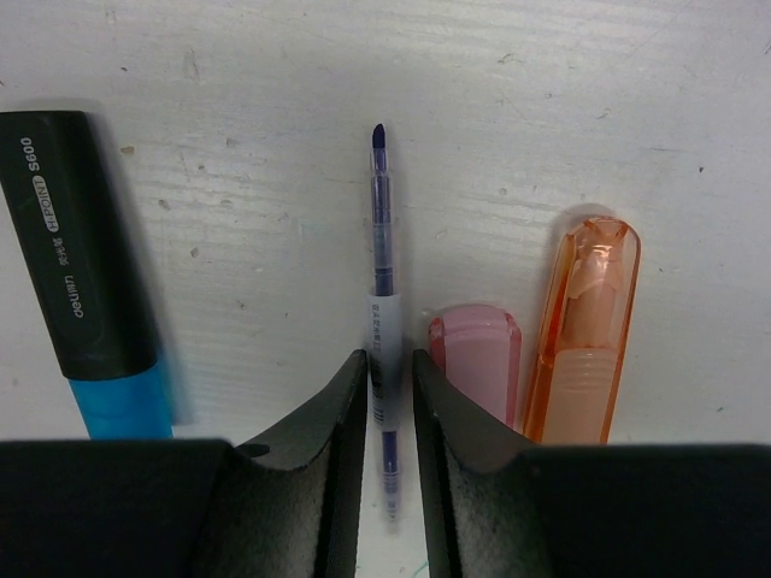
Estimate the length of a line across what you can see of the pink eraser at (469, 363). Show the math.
Physical size: about 2.6 cm
Endpoints: (435, 361), (518, 368)
Size in pixels = sqrt((518 - 435)^2 + (368 - 361)^2) = 83 px
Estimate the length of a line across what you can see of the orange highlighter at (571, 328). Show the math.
Physical size: about 2.4 cm
Endpoints: (542, 323), (625, 340)
Size in pixels = sqrt((625 - 542)^2 + (340 - 323)^2) = 85 px
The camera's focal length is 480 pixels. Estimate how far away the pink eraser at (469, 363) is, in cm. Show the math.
Distance from the camera = focal length * physical size / size in pixels = 480 * 2.6 / 83 = 15.0 cm
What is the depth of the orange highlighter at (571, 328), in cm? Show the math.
Distance from the camera = focal length * physical size / size in pixels = 480 * 2.4 / 85 = 13.6 cm
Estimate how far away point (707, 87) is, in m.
0.119
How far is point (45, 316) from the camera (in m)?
0.131
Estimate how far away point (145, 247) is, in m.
0.137
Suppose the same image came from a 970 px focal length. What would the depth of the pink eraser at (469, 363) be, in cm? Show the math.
Distance from the camera = focal length * physical size / size in pixels = 970 * 2.6 / 83 = 30.4 cm
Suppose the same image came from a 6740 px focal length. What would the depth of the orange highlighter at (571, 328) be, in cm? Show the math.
Distance from the camera = focal length * physical size / size in pixels = 6740 * 2.4 / 85 = 190.3 cm
